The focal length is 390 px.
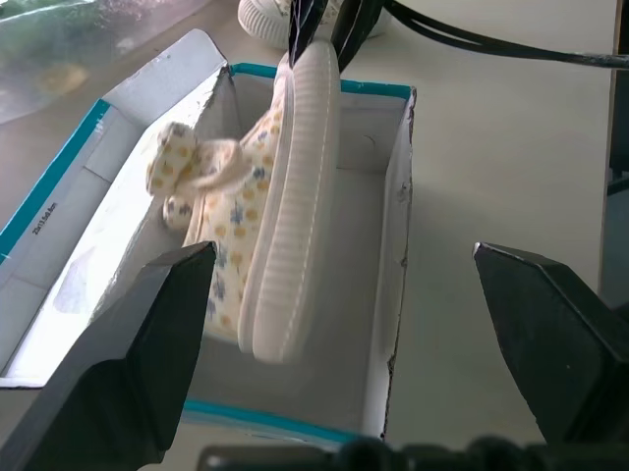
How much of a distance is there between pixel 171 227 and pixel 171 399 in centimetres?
14.1

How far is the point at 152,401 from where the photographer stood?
64mm

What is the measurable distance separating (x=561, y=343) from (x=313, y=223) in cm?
8.5

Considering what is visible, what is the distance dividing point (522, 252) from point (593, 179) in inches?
11.86

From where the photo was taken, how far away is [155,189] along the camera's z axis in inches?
7.52

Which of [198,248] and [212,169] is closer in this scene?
[198,248]

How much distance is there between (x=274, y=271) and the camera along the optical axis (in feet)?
0.438

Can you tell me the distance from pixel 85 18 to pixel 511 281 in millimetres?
463

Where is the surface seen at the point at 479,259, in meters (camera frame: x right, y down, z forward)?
(0.044, 0.005, 0.101)

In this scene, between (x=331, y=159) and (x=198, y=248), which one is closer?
(x=198, y=248)

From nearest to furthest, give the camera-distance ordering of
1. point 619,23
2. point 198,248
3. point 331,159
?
1. point 198,248
2. point 331,159
3. point 619,23

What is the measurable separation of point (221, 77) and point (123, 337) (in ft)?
0.704

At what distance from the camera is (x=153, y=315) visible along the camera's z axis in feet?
0.212

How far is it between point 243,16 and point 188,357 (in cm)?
42.7

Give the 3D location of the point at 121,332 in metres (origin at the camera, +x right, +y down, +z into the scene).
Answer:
(-0.031, 0.015, 0.061)

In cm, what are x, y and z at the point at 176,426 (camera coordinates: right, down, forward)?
(-2.6, 3.6, 7.4)

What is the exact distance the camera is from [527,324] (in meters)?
0.078

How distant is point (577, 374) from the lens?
0.064m

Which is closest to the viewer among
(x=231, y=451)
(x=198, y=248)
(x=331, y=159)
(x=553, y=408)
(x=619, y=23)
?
(x=231, y=451)

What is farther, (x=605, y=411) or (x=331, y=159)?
(x=331, y=159)

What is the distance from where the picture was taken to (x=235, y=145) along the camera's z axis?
0.184m

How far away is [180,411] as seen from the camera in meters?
0.075

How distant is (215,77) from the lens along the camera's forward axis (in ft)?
0.790
